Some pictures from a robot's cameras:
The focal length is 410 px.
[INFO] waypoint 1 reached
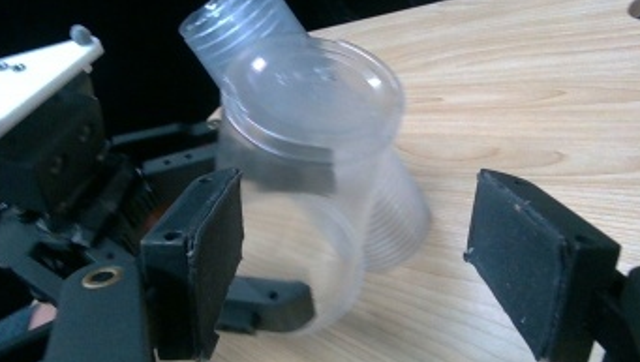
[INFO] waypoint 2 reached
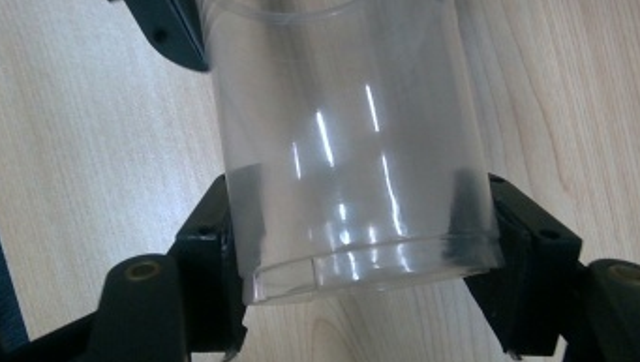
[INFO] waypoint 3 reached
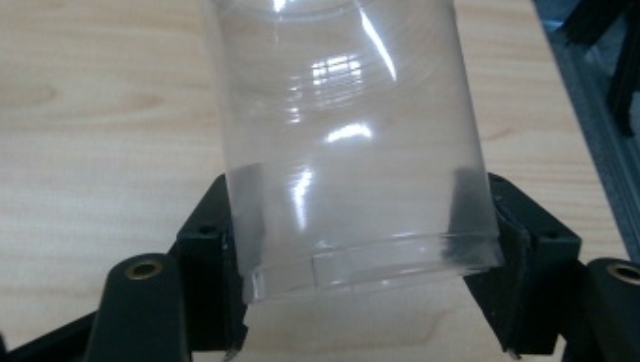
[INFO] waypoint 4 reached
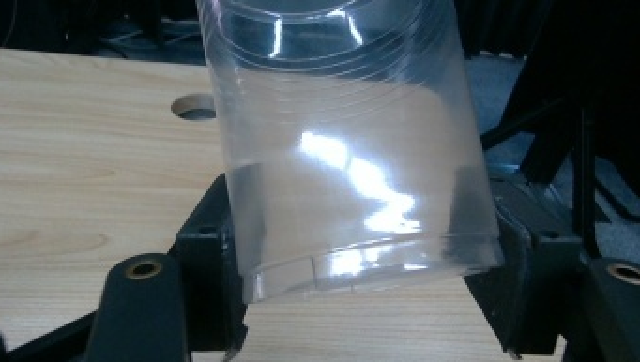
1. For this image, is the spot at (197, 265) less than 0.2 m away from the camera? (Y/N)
Y.
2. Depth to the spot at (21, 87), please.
About 0.368 m.
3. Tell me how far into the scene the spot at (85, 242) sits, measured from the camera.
About 0.244 m.
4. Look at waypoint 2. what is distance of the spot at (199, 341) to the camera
About 0.075 m.
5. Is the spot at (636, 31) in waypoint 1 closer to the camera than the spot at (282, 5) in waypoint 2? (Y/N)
N.
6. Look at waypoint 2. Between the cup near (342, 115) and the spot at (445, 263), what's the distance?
About 0.030 m.
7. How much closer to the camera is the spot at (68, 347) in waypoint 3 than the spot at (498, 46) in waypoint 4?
2.125 m.
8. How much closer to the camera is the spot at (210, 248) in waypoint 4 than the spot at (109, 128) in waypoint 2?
0.106 m.
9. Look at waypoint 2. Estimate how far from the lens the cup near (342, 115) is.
About 0.070 m.
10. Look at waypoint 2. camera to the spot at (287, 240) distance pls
About 0.068 m.
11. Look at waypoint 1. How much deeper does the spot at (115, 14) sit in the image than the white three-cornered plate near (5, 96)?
About 0.950 m.
